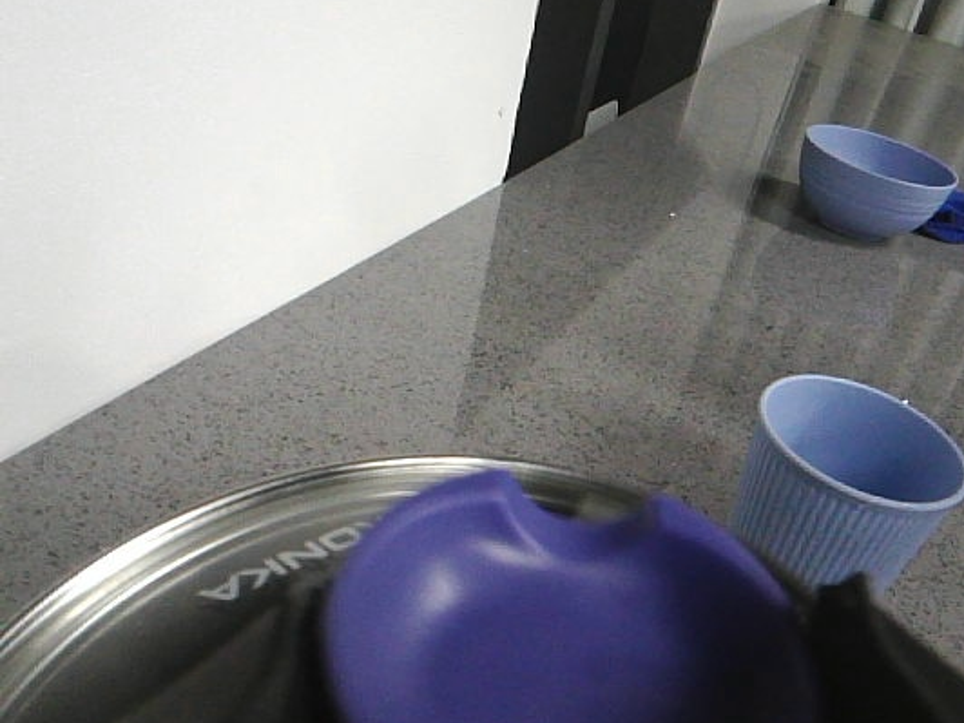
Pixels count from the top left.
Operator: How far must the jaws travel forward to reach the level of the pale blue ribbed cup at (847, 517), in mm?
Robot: 195 millimetres
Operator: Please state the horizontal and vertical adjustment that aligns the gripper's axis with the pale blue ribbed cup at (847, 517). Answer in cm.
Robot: right by 10.1 centimetres; down by 8.8 centimetres
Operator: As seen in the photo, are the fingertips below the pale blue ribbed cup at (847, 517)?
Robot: yes
